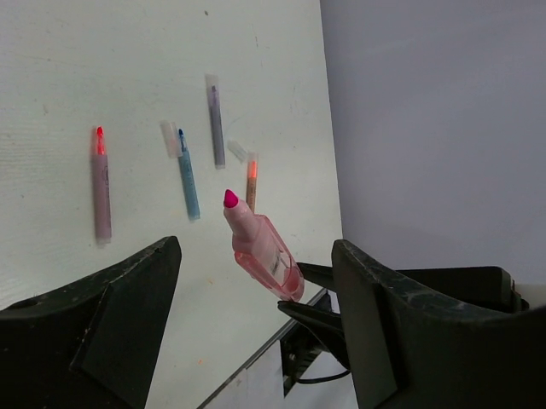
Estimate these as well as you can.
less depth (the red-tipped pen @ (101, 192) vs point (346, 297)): point (346, 297)
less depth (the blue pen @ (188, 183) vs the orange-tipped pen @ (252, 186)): the blue pen
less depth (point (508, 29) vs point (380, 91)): point (508, 29)
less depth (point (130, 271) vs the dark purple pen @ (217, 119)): point (130, 271)
